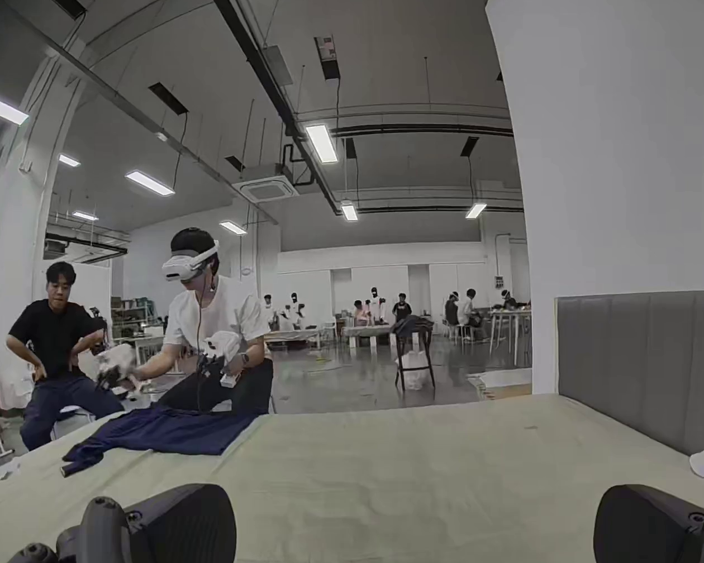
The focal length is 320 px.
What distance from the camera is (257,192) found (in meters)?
6.049

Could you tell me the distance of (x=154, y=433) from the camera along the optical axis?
2.852 ft

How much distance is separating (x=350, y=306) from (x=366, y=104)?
4.677 m

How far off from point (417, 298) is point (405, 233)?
175.2cm

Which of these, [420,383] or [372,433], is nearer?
[372,433]

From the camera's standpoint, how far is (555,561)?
0.241m

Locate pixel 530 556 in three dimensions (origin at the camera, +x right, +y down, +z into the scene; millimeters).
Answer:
(229, 372, 268)

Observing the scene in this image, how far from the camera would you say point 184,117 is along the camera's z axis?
232.79 inches

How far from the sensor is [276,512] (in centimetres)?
47.1

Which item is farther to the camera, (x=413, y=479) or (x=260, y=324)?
(x=260, y=324)

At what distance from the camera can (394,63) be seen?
16.464ft

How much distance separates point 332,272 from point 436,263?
2.598 metres

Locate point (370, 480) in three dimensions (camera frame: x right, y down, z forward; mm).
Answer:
(24, 410, 572)

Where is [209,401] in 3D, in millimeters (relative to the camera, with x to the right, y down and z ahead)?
(-667, 505, 1297)

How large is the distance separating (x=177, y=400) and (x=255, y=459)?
2.557 ft

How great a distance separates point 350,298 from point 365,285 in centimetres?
47.9

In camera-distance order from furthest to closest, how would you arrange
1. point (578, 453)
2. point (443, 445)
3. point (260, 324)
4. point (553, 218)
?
point (260, 324)
point (553, 218)
point (443, 445)
point (578, 453)

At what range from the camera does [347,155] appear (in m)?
8.334

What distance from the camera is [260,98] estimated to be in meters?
5.798

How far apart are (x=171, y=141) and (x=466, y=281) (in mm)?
7289

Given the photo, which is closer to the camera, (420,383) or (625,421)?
(625,421)

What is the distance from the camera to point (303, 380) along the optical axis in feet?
13.555

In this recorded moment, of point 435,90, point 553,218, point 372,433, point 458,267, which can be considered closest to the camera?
point 372,433
